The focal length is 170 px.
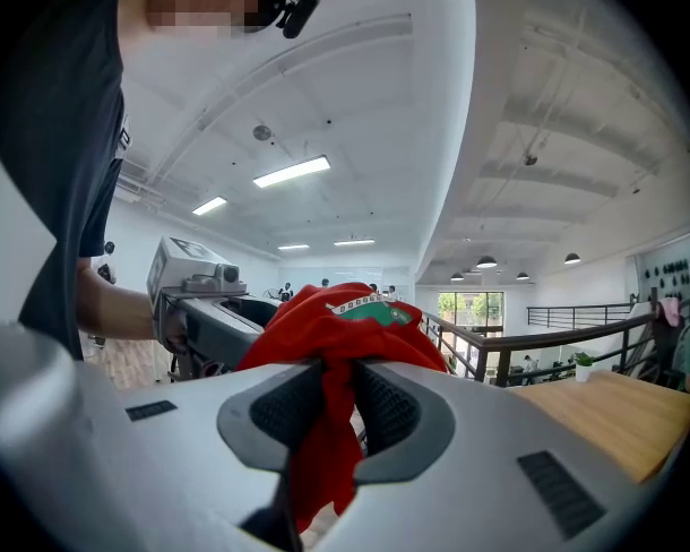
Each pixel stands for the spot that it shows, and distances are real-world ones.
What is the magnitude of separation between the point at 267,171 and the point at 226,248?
3.169 meters

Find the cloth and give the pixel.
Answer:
[336, 325]

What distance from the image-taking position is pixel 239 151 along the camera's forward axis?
2.380 meters

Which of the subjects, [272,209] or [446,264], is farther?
[446,264]

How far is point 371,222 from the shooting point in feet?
16.932

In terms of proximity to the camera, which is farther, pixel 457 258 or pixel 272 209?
pixel 457 258

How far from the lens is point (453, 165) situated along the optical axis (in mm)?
1059

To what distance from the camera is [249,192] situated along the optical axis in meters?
3.723

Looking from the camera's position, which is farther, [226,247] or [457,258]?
[457,258]

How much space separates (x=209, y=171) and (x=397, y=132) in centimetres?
382.1

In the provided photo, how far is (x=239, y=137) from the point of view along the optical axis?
2.072 m

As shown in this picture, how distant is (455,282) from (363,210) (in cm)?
452.4

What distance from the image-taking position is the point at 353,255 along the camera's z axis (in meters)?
5.856

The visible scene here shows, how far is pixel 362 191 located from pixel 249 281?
4.666 metres

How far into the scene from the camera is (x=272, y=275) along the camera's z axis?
634.7cm

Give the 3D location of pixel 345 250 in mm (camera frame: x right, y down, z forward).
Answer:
(22, -889, 5914)

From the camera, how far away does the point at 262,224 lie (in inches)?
216.07

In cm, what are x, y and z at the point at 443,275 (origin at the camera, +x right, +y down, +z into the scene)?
(379.1, -1.3, 607.5)
